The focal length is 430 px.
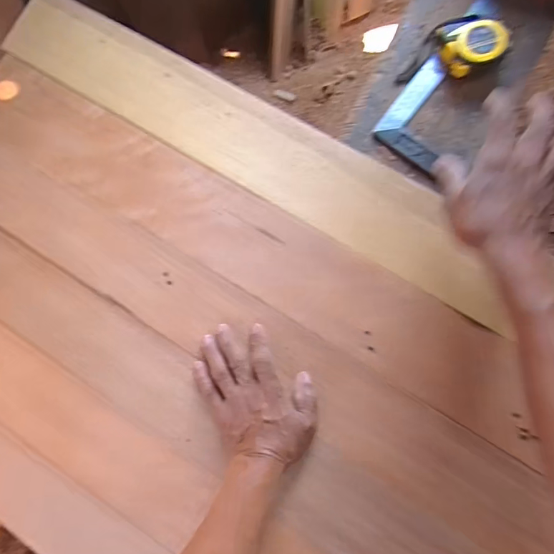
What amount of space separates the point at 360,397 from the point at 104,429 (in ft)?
1.091

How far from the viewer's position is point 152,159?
579 mm

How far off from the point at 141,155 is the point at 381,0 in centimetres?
79.8

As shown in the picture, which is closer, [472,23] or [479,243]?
[479,243]

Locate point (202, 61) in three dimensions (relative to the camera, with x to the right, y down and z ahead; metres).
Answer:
(-0.160, -0.460, 0.914)

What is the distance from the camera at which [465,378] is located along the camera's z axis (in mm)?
495

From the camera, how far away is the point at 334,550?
1.640 ft

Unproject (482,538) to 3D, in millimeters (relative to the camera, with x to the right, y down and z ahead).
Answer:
(230, 292, 479)

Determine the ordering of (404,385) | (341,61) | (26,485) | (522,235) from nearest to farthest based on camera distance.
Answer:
1. (522,235)
2. (404,385)
3. (26,485)
4. (341,61)

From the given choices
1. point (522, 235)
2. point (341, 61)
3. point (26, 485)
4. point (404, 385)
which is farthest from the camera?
point (341, 61)

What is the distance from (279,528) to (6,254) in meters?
0.501

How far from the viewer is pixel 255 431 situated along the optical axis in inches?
19.18

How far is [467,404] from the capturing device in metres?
0.494

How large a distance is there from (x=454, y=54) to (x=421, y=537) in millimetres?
570

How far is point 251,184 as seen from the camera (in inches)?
22.06

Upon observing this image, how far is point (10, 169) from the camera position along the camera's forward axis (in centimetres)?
60.0

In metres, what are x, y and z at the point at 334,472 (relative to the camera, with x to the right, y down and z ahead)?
(0.069, 0.233, 0.511)

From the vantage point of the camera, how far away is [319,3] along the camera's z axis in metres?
0.925

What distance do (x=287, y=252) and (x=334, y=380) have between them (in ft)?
0.551

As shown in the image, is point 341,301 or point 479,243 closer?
point 479,243

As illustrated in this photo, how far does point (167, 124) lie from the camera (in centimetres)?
57.4

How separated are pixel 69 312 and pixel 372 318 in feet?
1.305

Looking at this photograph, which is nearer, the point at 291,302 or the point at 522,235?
the point at 522,235
